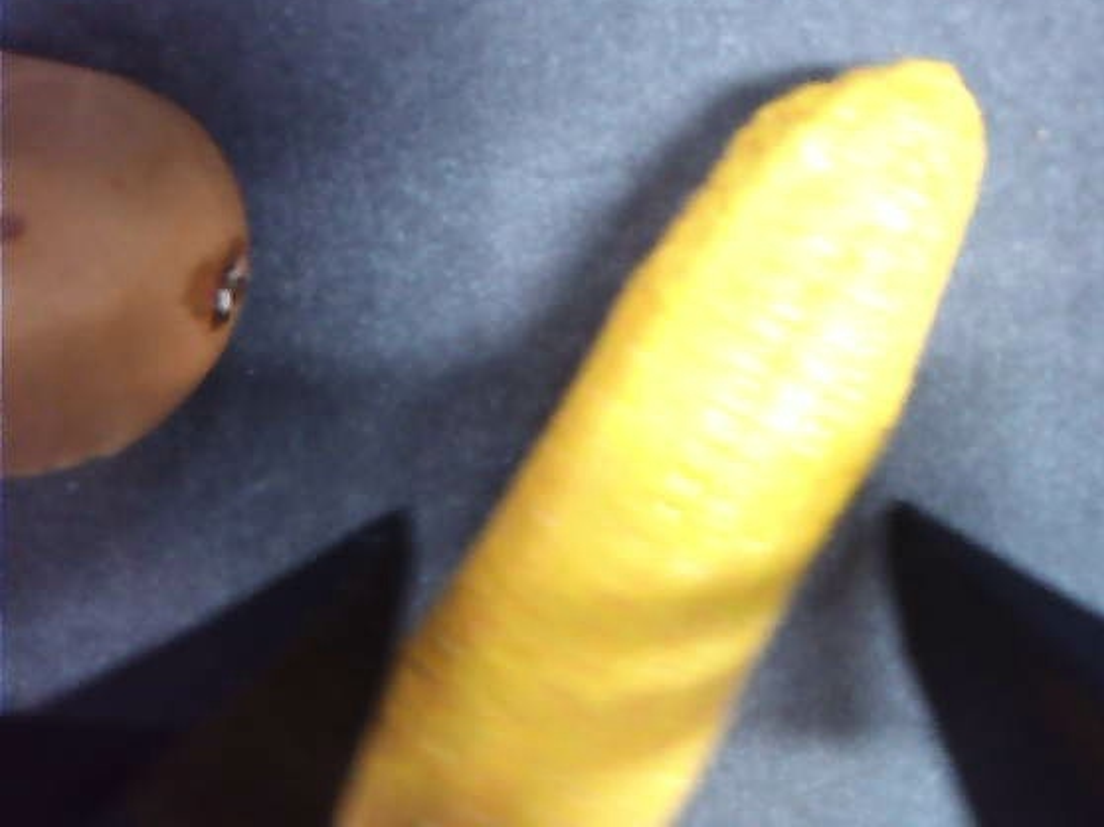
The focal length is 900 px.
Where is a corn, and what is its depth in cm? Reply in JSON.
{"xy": [754, 430], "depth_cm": 10.5}
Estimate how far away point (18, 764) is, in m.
0.061
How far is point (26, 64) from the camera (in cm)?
11.5
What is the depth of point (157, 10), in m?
0.140
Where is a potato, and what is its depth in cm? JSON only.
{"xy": [97, 266], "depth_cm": 10.4}
